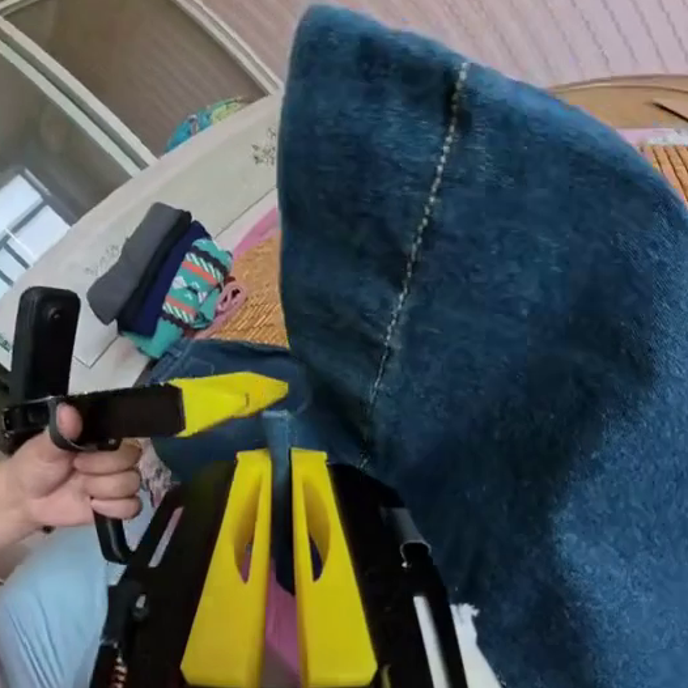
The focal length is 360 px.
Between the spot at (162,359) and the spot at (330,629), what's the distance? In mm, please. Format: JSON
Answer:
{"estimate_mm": 781}
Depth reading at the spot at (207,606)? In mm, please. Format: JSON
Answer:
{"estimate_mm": 54}
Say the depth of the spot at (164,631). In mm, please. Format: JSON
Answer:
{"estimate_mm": 47}
